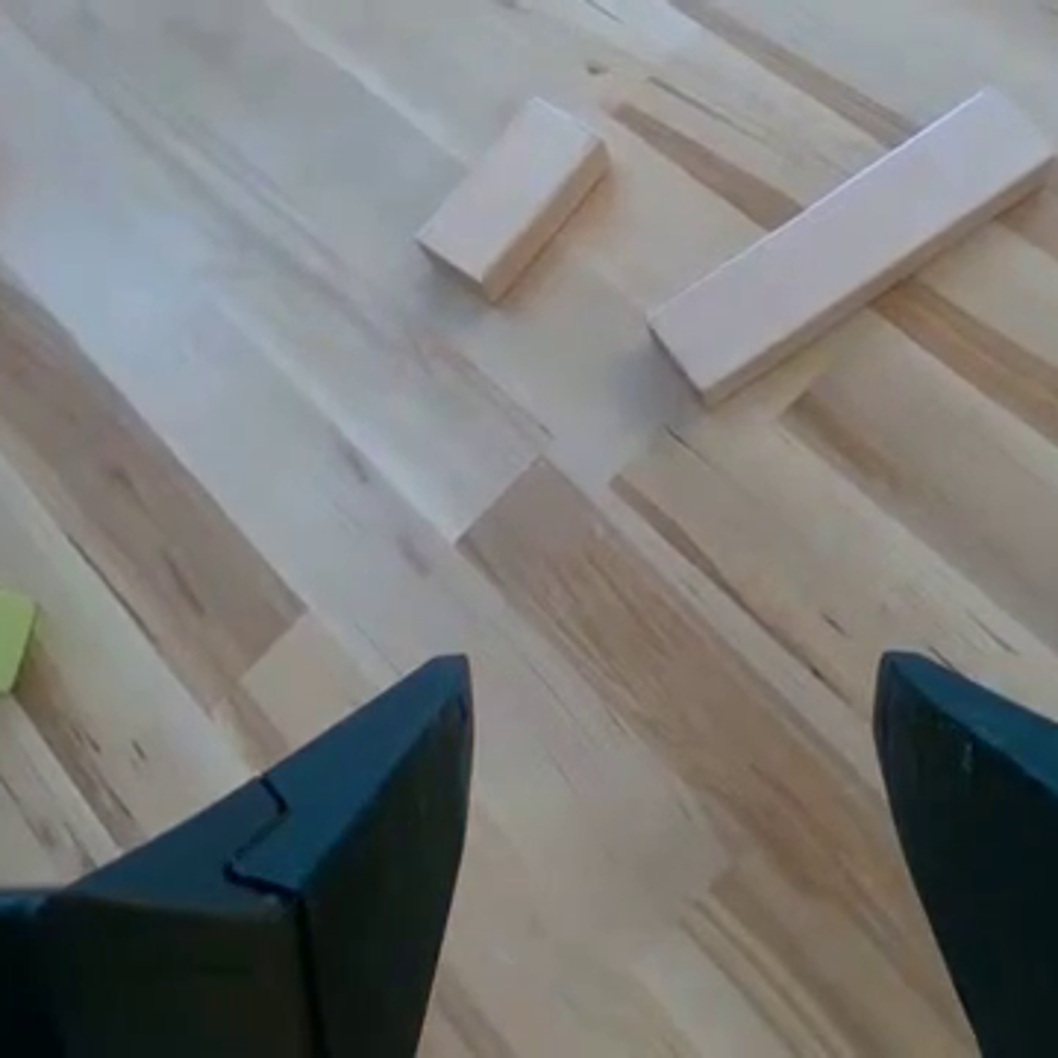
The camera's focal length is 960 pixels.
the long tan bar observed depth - 270mm
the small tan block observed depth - 293mm
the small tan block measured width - 33mm
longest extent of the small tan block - 60mm
